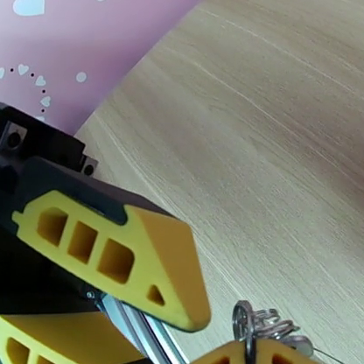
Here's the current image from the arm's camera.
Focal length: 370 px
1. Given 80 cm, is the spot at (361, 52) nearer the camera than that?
Yes
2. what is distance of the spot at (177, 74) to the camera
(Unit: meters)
Roughly 0.604 m from the viewpoint.
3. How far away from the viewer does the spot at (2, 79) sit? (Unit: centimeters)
Depth: 65.5 cm.
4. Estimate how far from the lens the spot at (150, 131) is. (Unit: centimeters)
58.1 cm, roughly.
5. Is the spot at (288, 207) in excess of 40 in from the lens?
No
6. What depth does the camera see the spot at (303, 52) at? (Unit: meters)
About 0.468 m from the camera.
